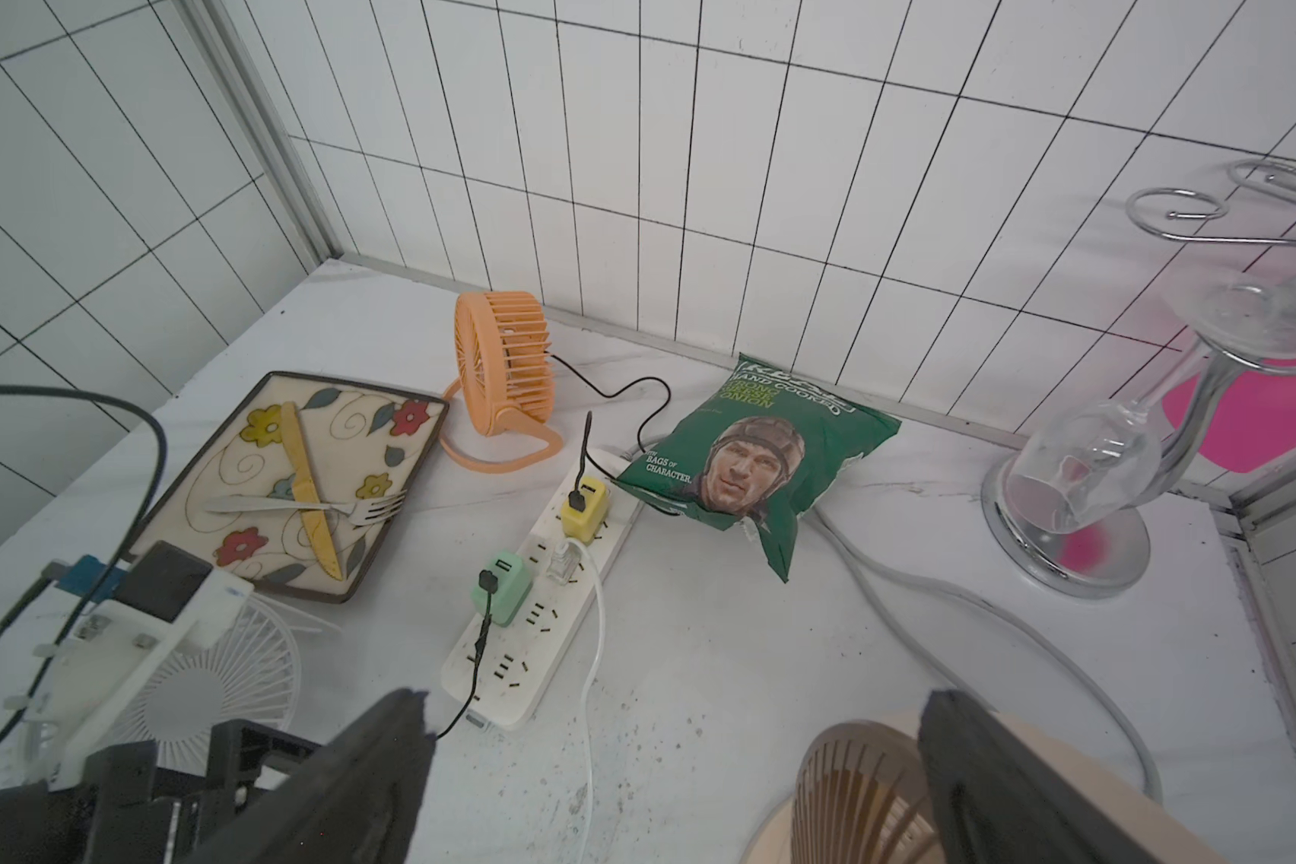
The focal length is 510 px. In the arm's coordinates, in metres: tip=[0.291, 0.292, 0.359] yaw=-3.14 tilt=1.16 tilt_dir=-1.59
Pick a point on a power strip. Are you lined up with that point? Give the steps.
Power strip: pixel (523, 647)
Where the gripper would land if it went straight down: (664, 839)
Gap right in the picture ≈ -0.117 m
Gap up in the picture ≈ 0.110 m
Picture right, in the arm's axes = (cos(yaw), sin(yaw)) = (cos(-3.14), sin(-3.14)) = (-1.000, -0.002)
Picture up, in the arm's axes = (-sin(yaw), cos(yaw)) = (0.002, -1.000)
Move = gap right × picture right + gap up × picture up = -0.117 × (-1.000, -0.002) + 0.110 × (0.002, -1.000) = (0.117, -0.110) m
New position = tip + move = (0.291, 0.292) + (0.117, -0.110) = (0.408, 0.182) m
Length of the move = √(0.117² + (-0.110)²) = 0.161 m
Lined up (within 0.02 m)? 0.161 ≥ 0.02, so no
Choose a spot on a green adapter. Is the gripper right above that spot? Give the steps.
Green adapter: pixel (508, 568)
Where the gripper would land if it went straight down: (664, 839)
Gap right in the picture ≈ -0.129 m
Gap up in the picture ≈ 0.152 m
Picture right, in the arm's axes = (cos(yaw), sin(yaw)) = (cos(-3.14), sin(-3.14)) = (-1.000, -0.002)
Picture up, in the arm's axes = (-sin(yaw), cos(yaw)) = (0.002, -1.000)
Move = gap right × picture right + gap up × picture up = -0.129 × (-1.000, -0.002) + 0.152 × (0.002, -1.000) = (0.129, -0.152) m
New position = tip + move = (0.291, 0.292) + (0.129, -0.152) = (0.420, 0.140) m
Length of the move = √(0.129² + (-0.152)²) = 0.199 m
Lined up (within 0.02 m)? 0.199 ≥ 0.02, so no
